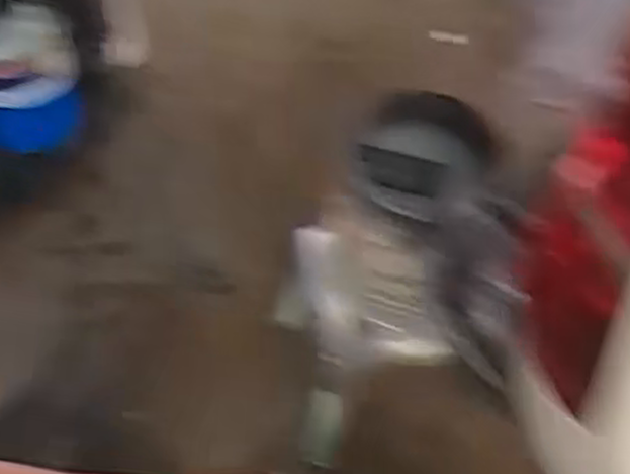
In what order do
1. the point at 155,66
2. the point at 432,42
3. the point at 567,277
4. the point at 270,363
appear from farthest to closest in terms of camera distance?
the point at 432,42, the point at 155,66, the point at 270,363, the point at 567,277

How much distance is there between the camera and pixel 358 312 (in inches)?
49.75

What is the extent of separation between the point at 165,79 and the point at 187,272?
518 mm

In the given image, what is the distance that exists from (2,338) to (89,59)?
657 millimetres

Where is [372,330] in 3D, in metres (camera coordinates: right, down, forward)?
(0.089, 0.145, 1.253)

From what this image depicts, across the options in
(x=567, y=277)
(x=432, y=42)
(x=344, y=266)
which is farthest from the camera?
(x=432, y=42)

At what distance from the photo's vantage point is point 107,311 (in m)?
1.81

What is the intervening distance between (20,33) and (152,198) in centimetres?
65.8

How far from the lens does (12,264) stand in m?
1.81

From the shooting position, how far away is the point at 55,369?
5.815 ft

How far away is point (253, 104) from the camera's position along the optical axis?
2033mm

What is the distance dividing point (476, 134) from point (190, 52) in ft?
3.40

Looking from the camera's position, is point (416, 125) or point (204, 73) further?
point (204, 73)

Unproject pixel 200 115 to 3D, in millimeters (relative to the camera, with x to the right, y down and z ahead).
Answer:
(-284, -301, 2016)

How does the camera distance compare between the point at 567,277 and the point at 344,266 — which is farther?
the point at 344,266

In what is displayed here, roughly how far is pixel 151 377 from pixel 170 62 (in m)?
0.80

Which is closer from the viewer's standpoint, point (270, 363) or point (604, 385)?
point (604, 385)

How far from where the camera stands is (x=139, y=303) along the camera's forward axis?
1.82 meters

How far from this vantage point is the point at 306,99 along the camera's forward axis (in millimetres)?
2063

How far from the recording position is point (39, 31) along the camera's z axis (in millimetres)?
1300

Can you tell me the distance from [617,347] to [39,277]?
146.7 centimetres

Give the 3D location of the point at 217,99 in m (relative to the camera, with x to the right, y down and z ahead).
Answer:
(-0.243, -0.344, 2.034)

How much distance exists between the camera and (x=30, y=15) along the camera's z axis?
131.1 cm
